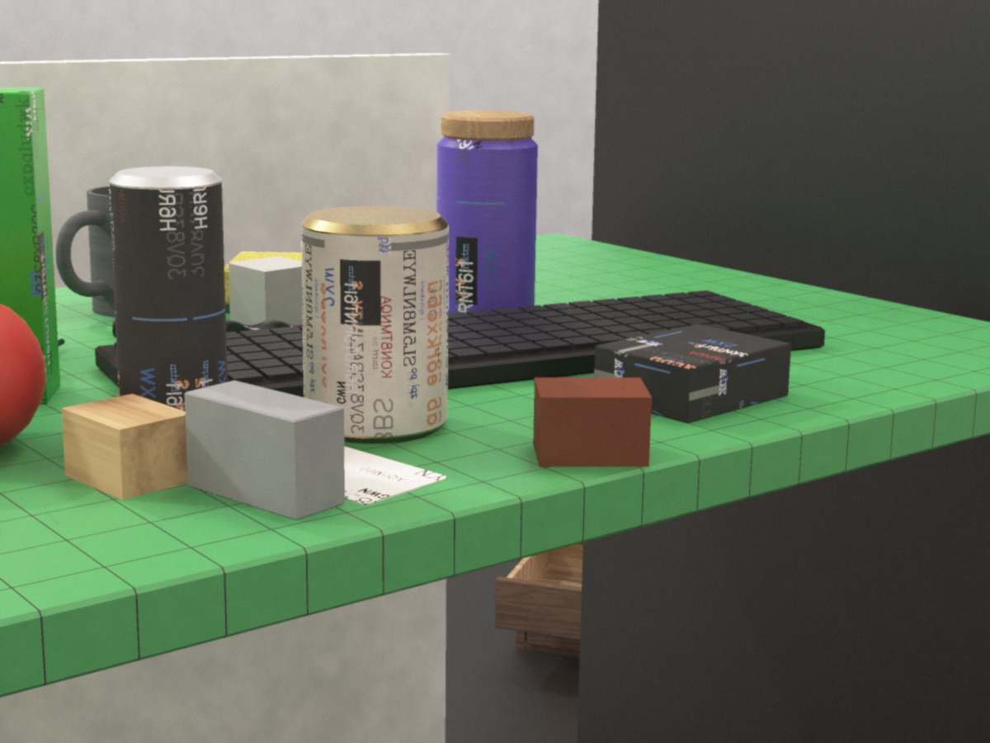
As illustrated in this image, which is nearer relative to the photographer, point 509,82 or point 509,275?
point 509,275

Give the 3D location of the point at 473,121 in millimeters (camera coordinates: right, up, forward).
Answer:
(-14, 163, 1019)

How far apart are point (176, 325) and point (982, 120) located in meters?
0.655

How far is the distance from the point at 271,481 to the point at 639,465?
182 millimetres

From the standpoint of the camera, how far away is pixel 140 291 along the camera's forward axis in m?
0.739

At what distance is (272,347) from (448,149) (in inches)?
8.10

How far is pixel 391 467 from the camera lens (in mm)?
740

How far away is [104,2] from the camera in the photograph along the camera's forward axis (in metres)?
3.979

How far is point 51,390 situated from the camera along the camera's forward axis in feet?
2.802

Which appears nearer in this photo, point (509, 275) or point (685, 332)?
point (685, 332)

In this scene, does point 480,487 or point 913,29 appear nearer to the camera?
point 480,487

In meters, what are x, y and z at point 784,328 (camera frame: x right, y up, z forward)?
(0.183, 0.027, 0.989)

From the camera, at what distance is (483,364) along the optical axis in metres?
0.892

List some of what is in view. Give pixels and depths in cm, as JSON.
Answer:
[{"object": "block", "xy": [266, 291], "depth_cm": 101.5}, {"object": "can", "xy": [377, 319], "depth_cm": 76.1}]

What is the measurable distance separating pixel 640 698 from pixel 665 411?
755 millimetres

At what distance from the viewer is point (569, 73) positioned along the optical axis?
11.950 feet

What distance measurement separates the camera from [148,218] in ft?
2.392

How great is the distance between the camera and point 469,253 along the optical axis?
103.8 cm
